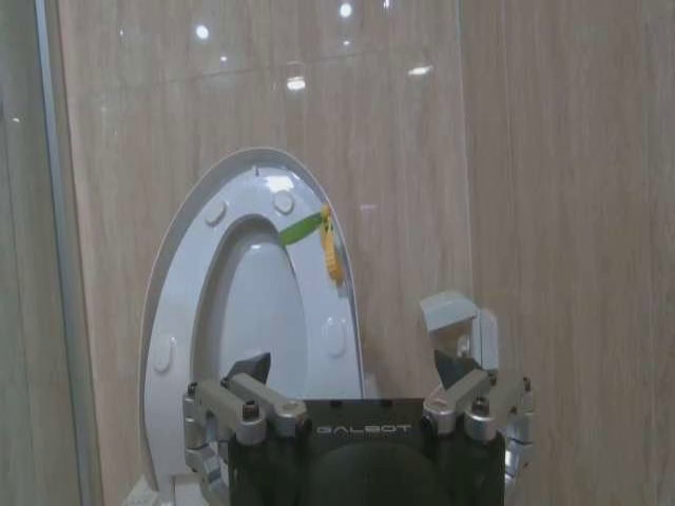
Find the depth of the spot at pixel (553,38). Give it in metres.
That's 0.486 m.
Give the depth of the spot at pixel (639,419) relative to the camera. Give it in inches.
It's roughly 14.4 in from the lens.
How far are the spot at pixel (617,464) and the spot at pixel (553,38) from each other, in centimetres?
About 42.7 cm, straight-line.
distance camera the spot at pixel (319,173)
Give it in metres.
The spot at pixel (319,173) sits about 0.905 m away.
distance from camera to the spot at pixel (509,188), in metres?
Approximately 0.647 m.
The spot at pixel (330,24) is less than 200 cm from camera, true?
yes
